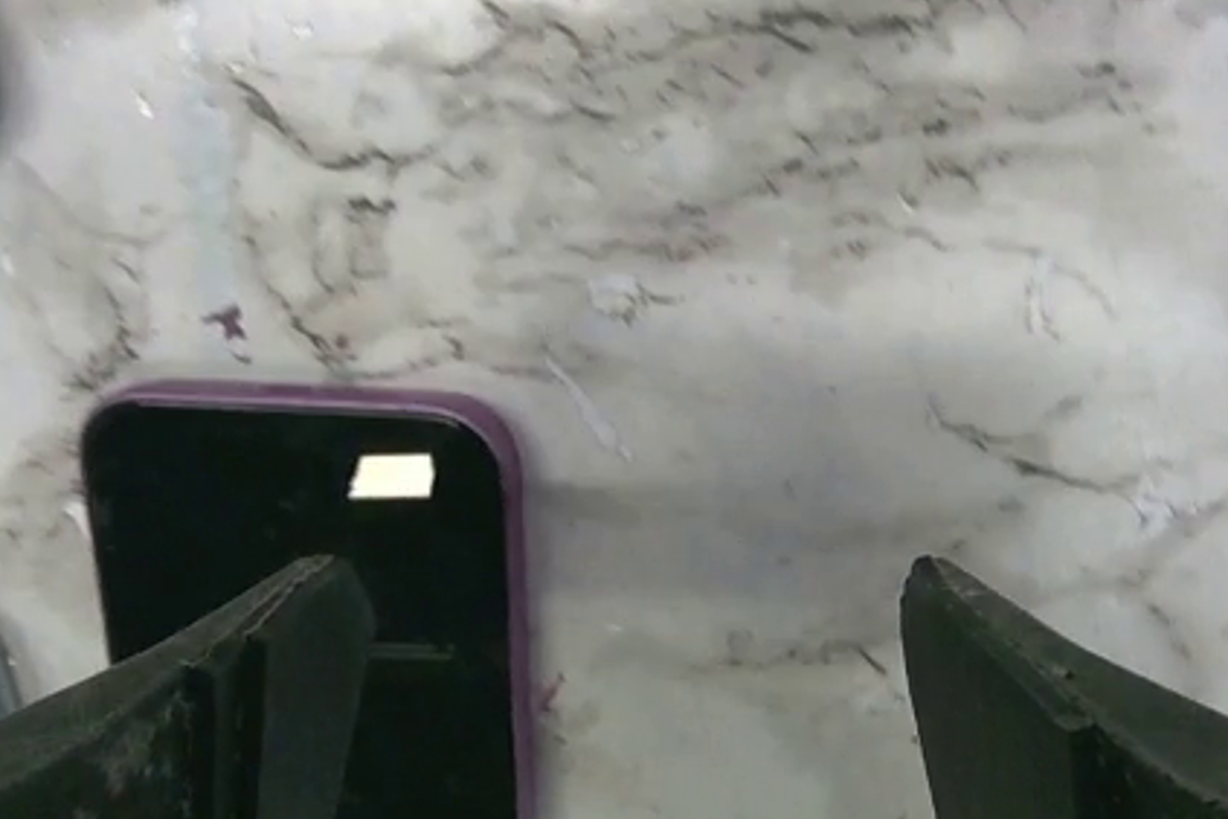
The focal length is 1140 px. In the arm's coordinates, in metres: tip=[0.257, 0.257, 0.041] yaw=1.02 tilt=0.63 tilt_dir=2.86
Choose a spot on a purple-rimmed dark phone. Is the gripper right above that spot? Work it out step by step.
Purple-rimmed dark phone: pixel (219, 483)
Going straight down, the gripper lands at: (666, 524)
Gap right in the image ≈ -0.067 m
Gap up in the image ≈ 0.007 m
Image right, in the arm's axes = (cos(yaw), sin(yaw)) = (cos(1.02), sin(1.02)) = (0.523, 0.852)
Image up, in the arm's axes = (-sin(yaw), cos(yaw)) = (-0.852, 0.523)
Move = gap right × image right + gap up × image up = -0.067 × (0.523, 0.852) + 0.007 × (-0.852, 0.523) = (-0.041, -0.053) m
Target = tip + move = (0.257, 0.257) + (-0.041, -0.053) = (0.216, 0.204) m
Length of the move = √((-0.041)² + (-0.053)²) = 0.067 m
Lined up (within 0.02 m)? 0.067 ≥ 0.02, so no
